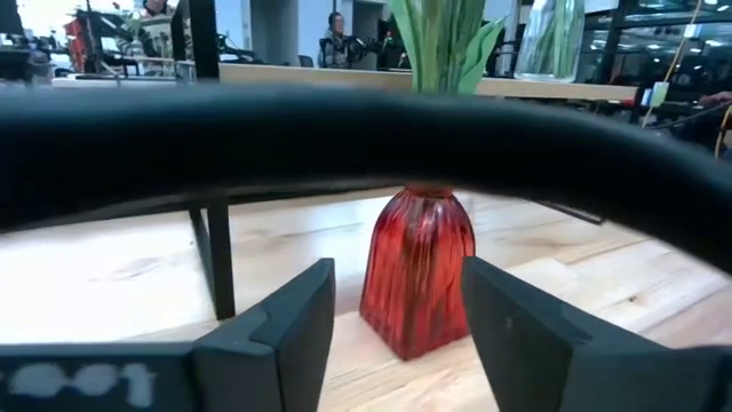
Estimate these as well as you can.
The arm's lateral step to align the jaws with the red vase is 18 millimetres right.
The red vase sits 189 millimetres from the camera.
